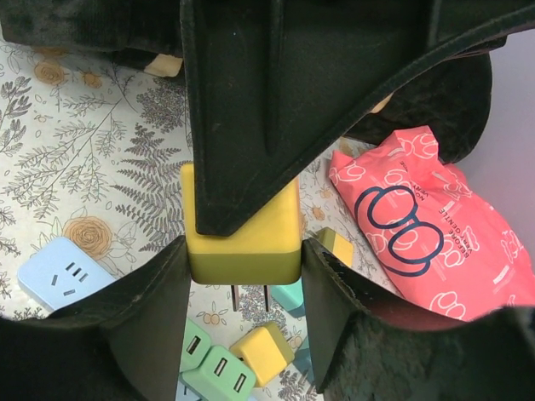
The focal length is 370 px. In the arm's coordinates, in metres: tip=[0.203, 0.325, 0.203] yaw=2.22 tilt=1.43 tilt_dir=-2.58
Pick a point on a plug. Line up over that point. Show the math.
Plug: pixel (60, 275)
Spot straight below the gripper: (246, 246)
Error right in the image ≈ -0.059 m
Error up in the image ≈ 0.028 m (measured in the arm's xy plane; from this camera angle, the point appears below the landing spot)
Image right, in the arm's axes = (cos(yaw), sin(yaw)) = (cos(2.22), sin(2.22)) = (-0.605, 0.797)
Image up, in the arm's axes = (-sin(yaw), cos(yaw)) = (-0.797, -0.605)
Move = error right * image right + error up * image up = -0.059 * (-0.605, 0.797) + 0.028 * (-0.797, -0.605) = (0.013, -0.064) m
New position = tip + move = (0.203, 0.325) + (0.013, -0.064) = (0.216, 0.261) m
Distance to move = sqrt(0.013^2 + (-0.064)^2) = 0.065 m
Already lined up (within 0.02 m)? 0.065 >= 0.02, so no
